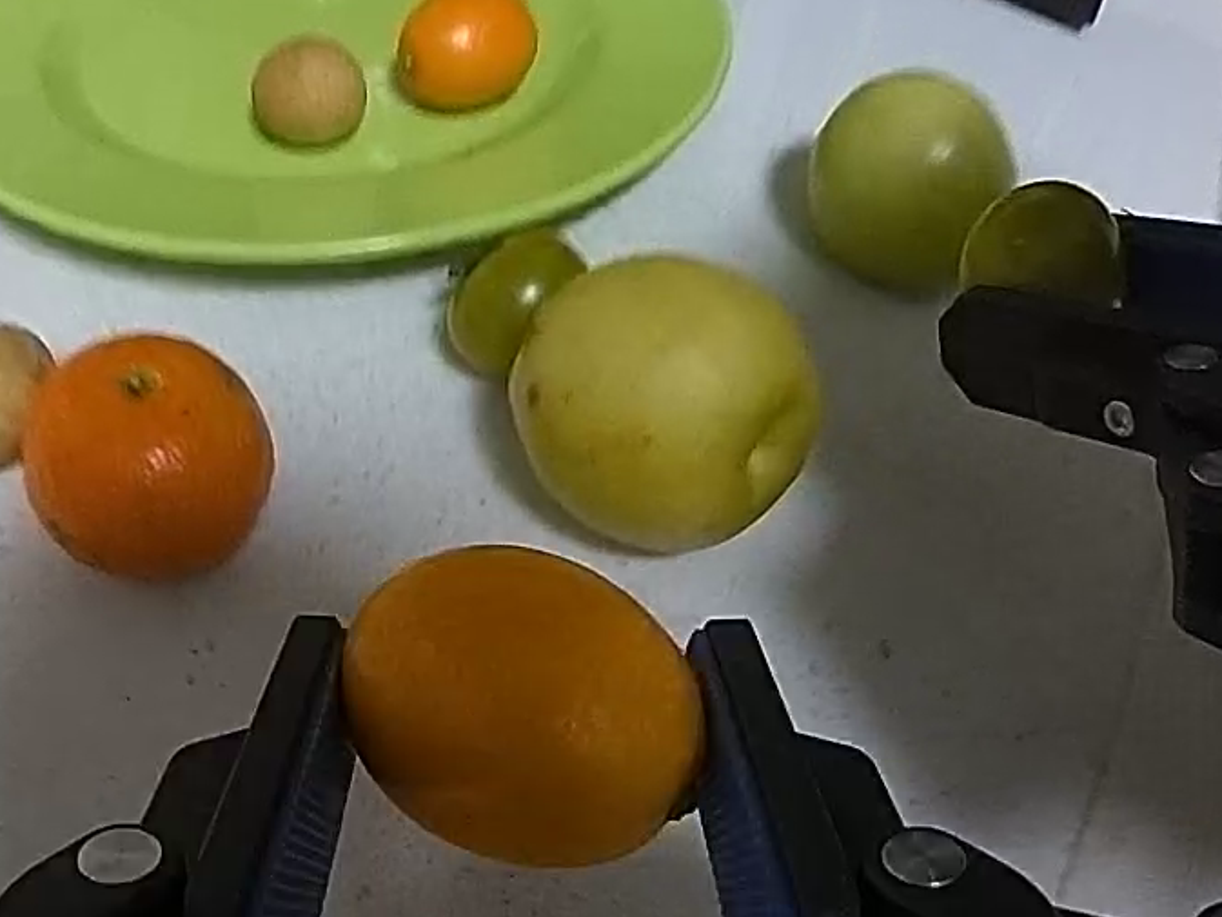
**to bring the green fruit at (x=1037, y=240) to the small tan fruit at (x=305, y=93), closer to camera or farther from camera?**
Farther.

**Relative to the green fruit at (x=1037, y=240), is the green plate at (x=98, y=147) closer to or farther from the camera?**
Farther.

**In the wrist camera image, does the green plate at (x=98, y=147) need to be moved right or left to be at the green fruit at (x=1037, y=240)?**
Right.

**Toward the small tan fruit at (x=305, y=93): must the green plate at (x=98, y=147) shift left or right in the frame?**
Right.

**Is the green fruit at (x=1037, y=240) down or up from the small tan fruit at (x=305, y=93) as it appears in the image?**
Down.

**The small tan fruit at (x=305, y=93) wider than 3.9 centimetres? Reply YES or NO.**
NO.

